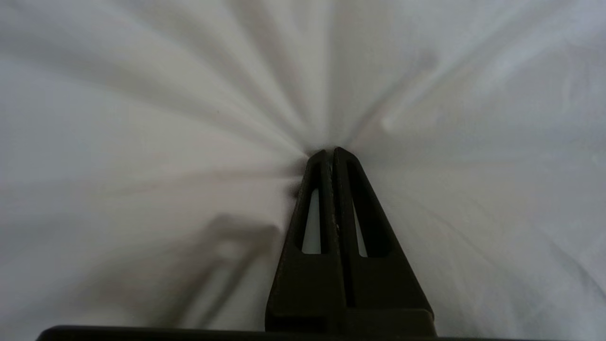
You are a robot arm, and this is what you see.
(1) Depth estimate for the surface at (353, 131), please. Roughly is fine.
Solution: 14cm
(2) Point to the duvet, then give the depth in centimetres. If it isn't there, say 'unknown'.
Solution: (189, 119), 14cm
